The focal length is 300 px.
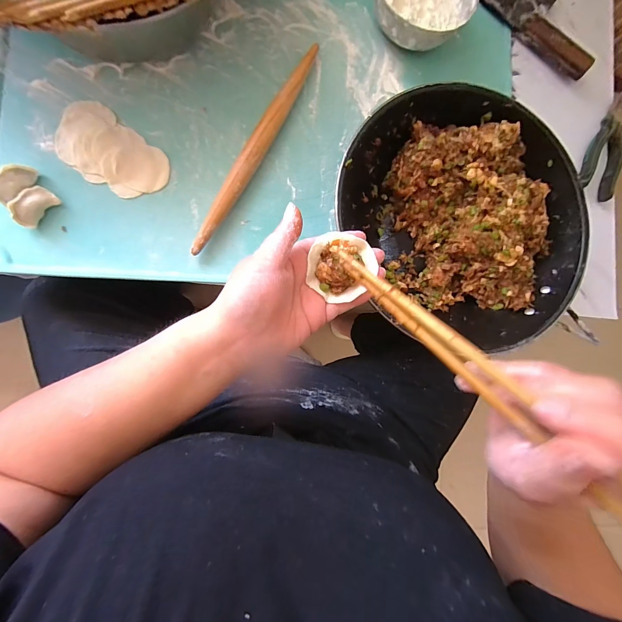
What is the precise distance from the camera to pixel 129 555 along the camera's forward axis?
0.144 m

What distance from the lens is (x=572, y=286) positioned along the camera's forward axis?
1.184 feet

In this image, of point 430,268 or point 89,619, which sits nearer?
point 89,619

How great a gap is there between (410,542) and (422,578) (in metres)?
0.017

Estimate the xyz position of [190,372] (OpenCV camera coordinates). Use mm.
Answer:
(-84, 43, 209)

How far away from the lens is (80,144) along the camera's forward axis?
0.360 m

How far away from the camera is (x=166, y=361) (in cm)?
20.5

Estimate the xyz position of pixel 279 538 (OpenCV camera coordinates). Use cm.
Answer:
(-1.8, 12.7, 16.8)

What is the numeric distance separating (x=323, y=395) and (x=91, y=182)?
14.98 inches

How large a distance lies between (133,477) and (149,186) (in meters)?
0.333

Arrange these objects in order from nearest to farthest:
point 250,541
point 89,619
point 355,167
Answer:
point 89,619 < point 250,541 < point 355,167

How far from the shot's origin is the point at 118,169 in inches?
14.32

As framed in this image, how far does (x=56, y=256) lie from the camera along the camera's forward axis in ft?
1.161

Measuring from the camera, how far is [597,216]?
0.487 meters

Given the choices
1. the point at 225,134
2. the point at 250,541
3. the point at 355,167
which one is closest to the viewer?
the point at 250,541

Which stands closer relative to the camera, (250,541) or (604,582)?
(250,541)

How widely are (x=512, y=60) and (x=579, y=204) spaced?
283 mm

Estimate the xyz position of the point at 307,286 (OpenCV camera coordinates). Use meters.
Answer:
(-0.003, -0.020, 0.243)

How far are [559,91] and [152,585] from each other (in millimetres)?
766

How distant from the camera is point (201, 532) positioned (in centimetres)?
15.6

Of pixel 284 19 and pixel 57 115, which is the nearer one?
pixel 57 115

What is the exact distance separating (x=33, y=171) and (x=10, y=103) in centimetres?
9.7

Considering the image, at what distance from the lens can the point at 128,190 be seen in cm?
36.8
